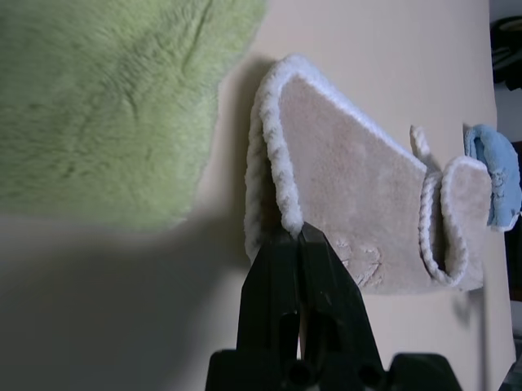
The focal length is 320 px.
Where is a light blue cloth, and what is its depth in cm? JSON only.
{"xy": [486, 144], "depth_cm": 47.8}
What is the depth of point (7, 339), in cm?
8.6
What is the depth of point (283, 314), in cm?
7.4
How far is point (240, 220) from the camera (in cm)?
14.9
